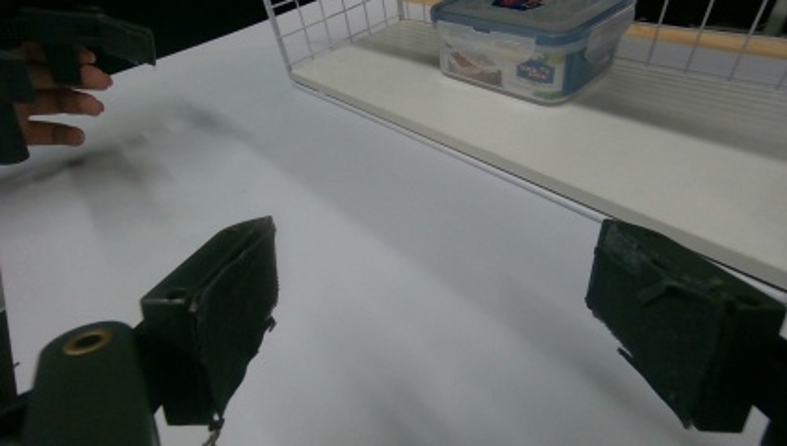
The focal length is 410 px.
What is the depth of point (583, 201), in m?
0.21
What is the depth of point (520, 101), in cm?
28.5
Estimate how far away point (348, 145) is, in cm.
30.3
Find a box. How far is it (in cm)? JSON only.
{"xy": [528, 49], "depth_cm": 25.2}
